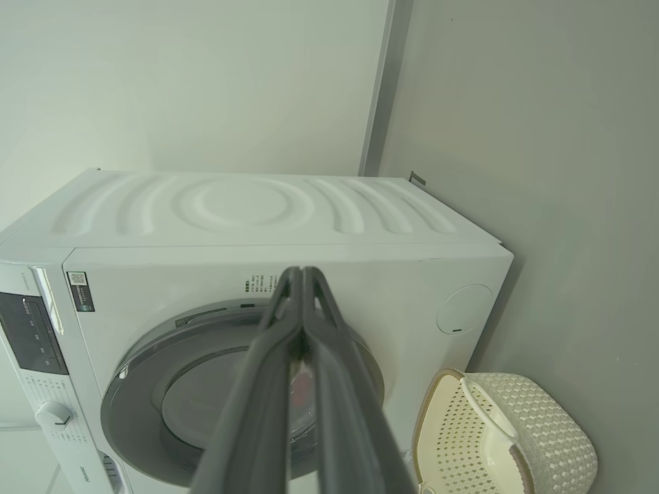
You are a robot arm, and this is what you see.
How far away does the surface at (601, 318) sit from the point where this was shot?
roughly 18.0 inches
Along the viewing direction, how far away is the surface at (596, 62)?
roughly 19.5 inches
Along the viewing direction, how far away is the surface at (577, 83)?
roughly 20.6 inches
